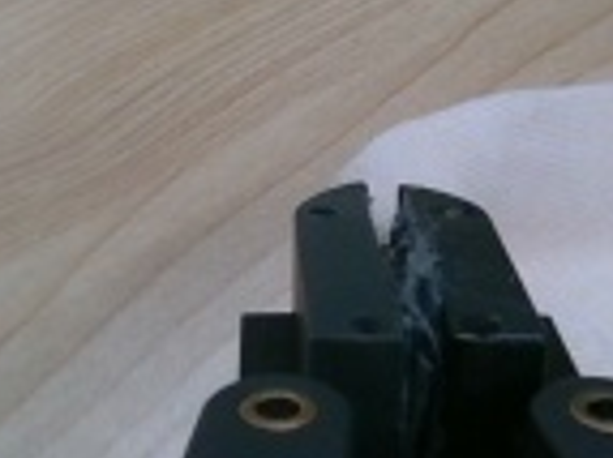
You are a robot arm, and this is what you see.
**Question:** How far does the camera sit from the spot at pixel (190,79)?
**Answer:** Roughly 17.5 cm

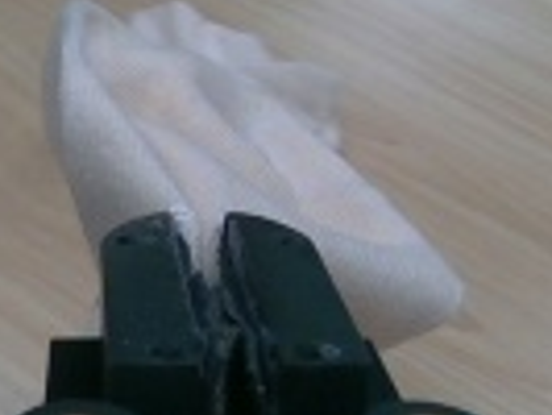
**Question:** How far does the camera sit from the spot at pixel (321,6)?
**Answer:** Roughly 43.0 cm

